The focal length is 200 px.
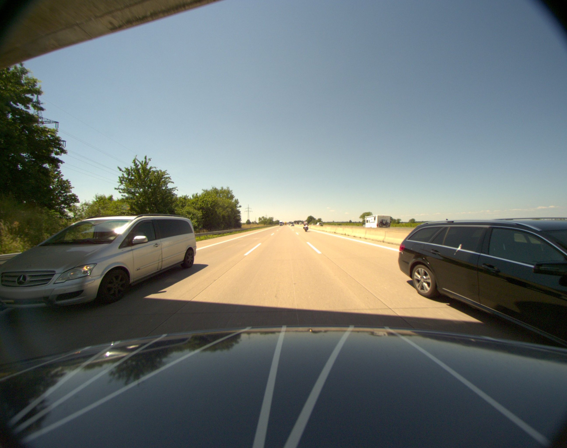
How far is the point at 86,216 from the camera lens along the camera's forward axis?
28.7 metres

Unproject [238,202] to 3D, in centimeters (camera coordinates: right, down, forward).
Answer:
(-1418, -722, 6121)

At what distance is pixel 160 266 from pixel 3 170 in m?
19.5

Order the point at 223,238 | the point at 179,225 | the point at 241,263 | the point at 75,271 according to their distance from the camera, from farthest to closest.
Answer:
the point at 223,238 → the point at 241,263 → the point at 179,225 → the point at 75,271

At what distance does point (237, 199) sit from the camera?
61.5m

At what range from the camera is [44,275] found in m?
3.71

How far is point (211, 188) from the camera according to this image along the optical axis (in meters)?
57.0

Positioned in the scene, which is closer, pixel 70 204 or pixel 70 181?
pixel 70 204

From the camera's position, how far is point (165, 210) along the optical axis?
26715mm

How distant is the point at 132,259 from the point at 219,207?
3822cm

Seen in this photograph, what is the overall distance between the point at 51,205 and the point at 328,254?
82.8 ft

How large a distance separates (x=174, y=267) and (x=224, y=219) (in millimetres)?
41057

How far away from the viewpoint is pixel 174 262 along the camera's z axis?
632 centimetres

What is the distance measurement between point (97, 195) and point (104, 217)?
378 cm

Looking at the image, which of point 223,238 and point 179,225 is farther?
point 223,238

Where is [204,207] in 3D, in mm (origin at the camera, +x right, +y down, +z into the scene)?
(-13395, -3210, 33215)

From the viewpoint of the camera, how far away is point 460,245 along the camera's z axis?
4809 mm

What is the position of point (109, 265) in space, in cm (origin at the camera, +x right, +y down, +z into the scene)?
(-360, 81, 409)

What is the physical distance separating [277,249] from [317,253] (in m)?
2.88

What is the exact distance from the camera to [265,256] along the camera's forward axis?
32.6 ft

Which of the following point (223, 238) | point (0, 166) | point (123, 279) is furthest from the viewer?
point (223, 238)

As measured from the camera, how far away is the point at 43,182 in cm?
1616
